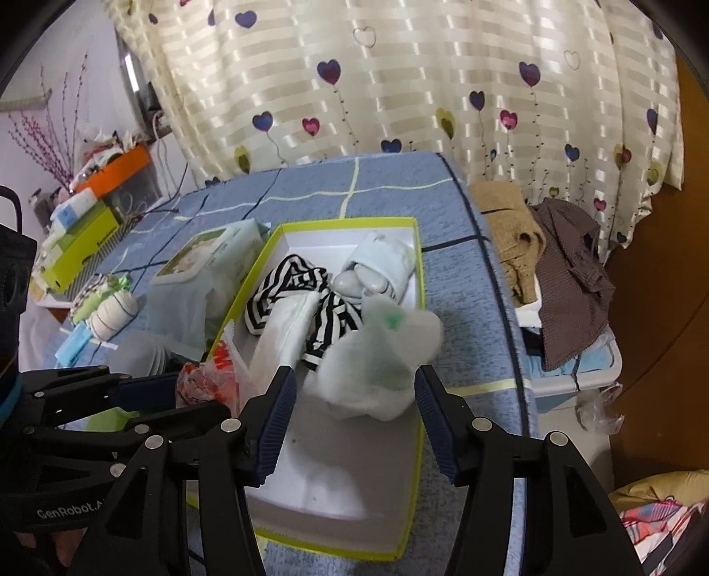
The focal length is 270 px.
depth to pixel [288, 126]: 50.1 centimetres.
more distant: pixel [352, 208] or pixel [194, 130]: Pixel [194, 130].
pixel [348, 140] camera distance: 57.0 centimetres.
